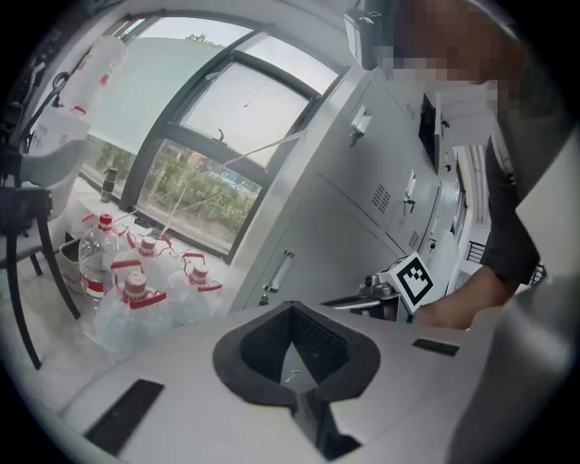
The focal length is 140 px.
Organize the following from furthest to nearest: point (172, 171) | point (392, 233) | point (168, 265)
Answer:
point (172, 171) → point (168, 265) → point (392, 233)

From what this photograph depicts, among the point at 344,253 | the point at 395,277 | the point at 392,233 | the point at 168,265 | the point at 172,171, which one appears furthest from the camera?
the point at 172,171

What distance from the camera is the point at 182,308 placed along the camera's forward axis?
0.40m

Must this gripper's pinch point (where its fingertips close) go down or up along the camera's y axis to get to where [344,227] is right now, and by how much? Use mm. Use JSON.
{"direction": "up", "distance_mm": 68}

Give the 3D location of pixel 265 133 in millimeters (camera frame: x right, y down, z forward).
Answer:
(-168, -747, 884)

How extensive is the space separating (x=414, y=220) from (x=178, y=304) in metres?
0.97

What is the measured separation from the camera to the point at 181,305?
15.94 inches

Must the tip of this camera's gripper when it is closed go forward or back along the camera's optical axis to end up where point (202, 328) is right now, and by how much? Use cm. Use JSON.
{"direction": "back", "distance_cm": 5.1}

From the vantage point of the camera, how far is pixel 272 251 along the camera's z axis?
293 mm

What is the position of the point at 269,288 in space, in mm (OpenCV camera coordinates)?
(-45, 130, 310)

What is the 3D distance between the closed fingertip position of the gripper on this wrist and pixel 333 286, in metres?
0.30

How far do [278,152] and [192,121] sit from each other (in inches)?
28.00

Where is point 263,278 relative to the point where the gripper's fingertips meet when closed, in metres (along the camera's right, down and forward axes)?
(-0.065, 0.049, 0.191)

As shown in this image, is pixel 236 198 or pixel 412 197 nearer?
pixel 412 197

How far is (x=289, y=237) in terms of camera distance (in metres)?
0.30

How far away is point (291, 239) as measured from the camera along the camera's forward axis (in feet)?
0.98

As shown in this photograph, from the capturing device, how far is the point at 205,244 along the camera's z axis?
0.92 m

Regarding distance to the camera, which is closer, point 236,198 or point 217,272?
point 217,272

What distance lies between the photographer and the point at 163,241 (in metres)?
0.57

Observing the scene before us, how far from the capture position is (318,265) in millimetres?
335

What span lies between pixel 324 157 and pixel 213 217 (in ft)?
2.97

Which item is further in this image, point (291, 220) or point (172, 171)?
point (172, 171)

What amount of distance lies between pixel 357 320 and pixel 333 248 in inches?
10.92

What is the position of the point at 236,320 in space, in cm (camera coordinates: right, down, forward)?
(-3.2, 5.3, 7.3)

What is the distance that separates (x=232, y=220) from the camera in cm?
96.1

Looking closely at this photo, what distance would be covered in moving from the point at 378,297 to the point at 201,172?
3.715 ft

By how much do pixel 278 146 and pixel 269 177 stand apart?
257mm
